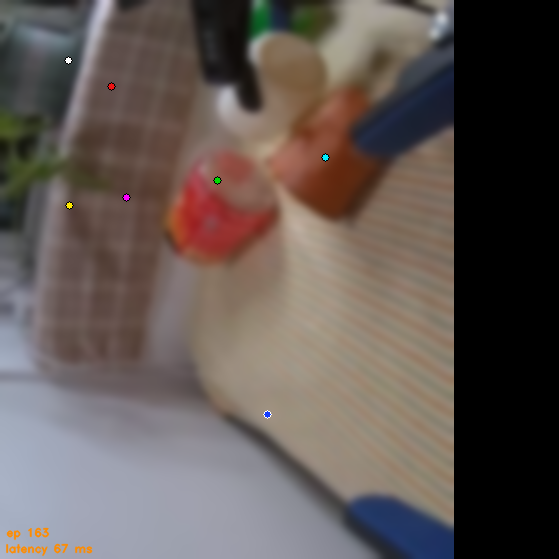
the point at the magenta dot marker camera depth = 457 mm.
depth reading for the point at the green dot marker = 369 mm.
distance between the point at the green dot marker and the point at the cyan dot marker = 130 mm.
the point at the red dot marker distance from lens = 414 mm.
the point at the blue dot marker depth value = 373 mm.
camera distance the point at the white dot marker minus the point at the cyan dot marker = 203 mm.
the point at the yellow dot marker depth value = 431 mm.
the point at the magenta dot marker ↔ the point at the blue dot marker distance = 285 mm.
